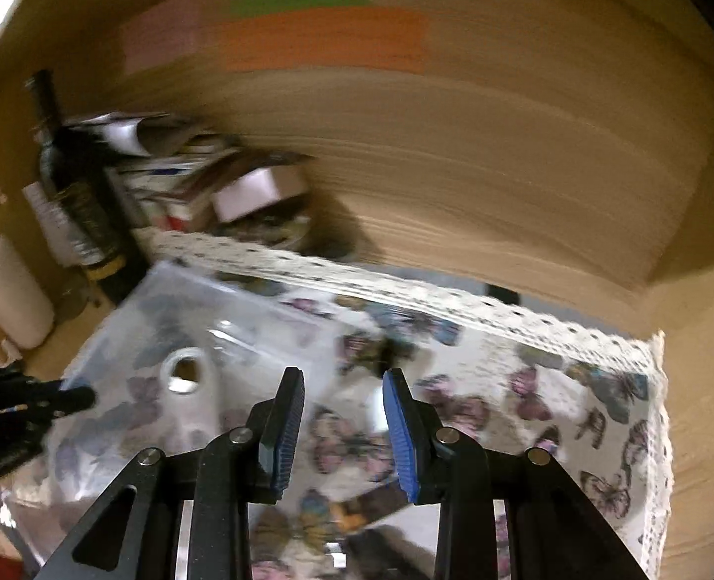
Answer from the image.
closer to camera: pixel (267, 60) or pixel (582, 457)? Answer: Pixel (582, 457).
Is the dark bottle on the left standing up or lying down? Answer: The dark bottle is standing upright.
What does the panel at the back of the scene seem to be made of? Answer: Wood, or something with a wood-grain finish.
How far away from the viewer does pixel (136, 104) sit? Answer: About 28.9 cm.
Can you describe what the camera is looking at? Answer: Two black gripper fingers with bluish inner pads reach over a white cloth printed with butterflies and edged with lace. A clear plastic container sits on the left part of the cloth, with a dark bottle and a pile of papers and small items behind it. A wood-grain panel with some coloured patches near the top stands at the back.
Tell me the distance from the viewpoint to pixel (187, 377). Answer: About 18.6 cm.
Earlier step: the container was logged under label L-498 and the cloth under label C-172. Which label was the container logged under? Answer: L-498
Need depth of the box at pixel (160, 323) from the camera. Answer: About 25.9 cm.
